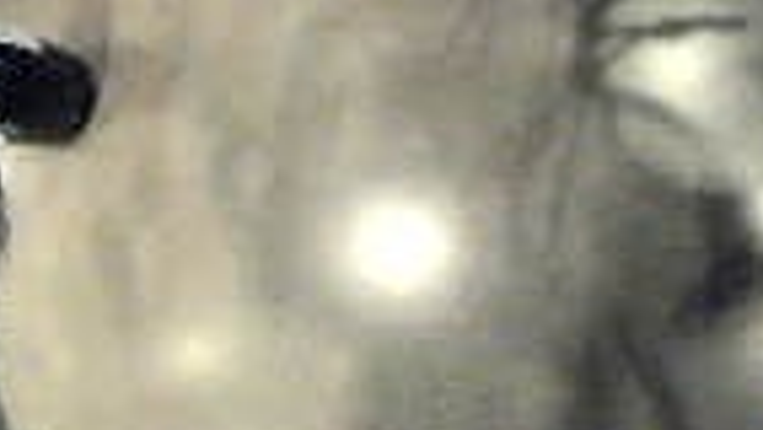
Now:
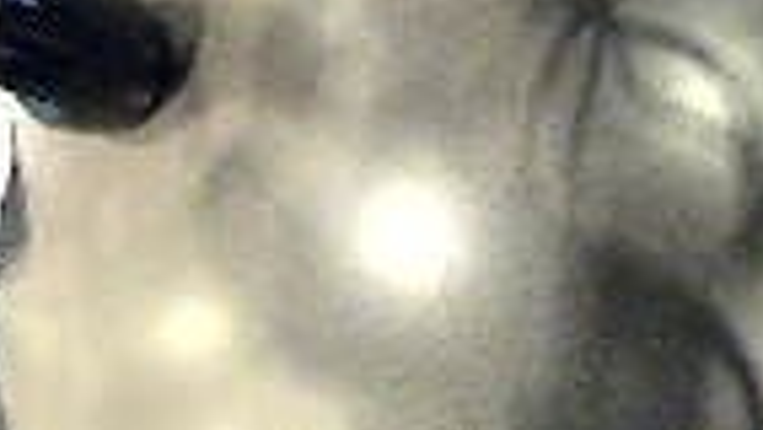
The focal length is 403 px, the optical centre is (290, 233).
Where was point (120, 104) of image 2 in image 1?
[60, 119]
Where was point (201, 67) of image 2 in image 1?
[112, 89]
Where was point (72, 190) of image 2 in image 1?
[38, 189]
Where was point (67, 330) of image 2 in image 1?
[38, 294]
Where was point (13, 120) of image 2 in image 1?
out of view
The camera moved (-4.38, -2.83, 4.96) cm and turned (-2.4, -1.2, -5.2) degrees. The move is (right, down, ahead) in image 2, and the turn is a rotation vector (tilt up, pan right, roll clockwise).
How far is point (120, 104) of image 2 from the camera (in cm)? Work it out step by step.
Match in image 1: (60, 119)
Lens distortion: too large to triangulate
Depth by eye ≈ 11.2 cm
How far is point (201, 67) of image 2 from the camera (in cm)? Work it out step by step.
Match in image 1: (112, 89)
Lens distortion: too large to triangulate
Depth by eye ≈ 11.8 cm
